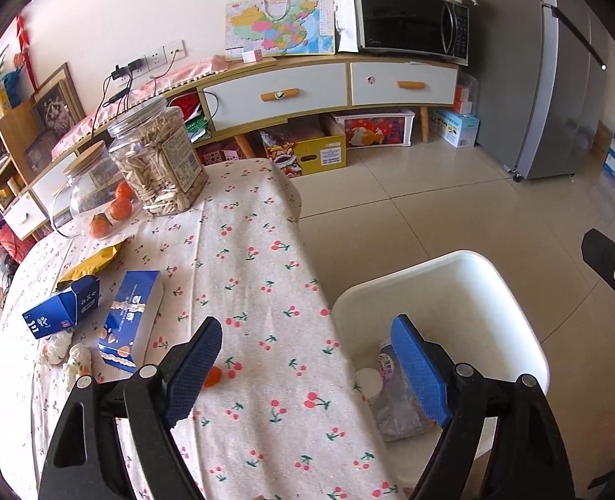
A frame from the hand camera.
Seen from the camera, point 493,206 lies at a depth of 692 millimeters.
For point 406,220 versus point 259,129, closer to the camera is point 406,220.
Of the two, point 263,321 and point 393,211, the farther is point 393,211.
